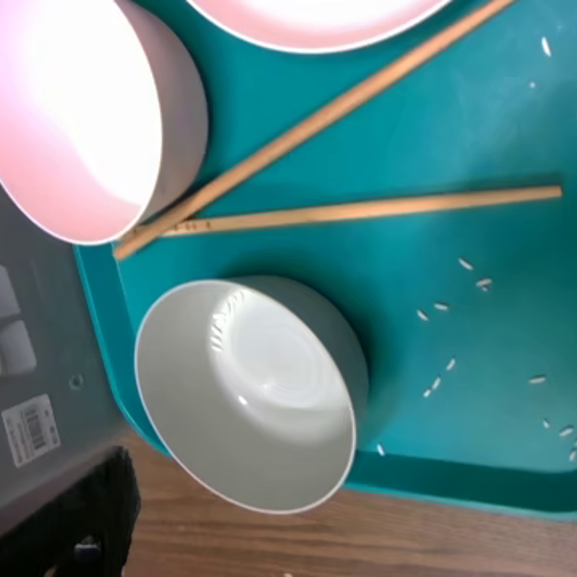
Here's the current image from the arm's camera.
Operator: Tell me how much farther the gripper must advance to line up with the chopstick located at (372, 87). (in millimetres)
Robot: It's 158 millimetres.
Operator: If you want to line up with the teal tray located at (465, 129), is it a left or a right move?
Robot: Right, that's it.
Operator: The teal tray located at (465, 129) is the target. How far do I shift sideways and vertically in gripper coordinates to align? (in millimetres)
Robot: Move 41 millimetres to the right and 42 millimetres up.
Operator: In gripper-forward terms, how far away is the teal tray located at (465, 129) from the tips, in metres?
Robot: That'd be 0.146 metres.
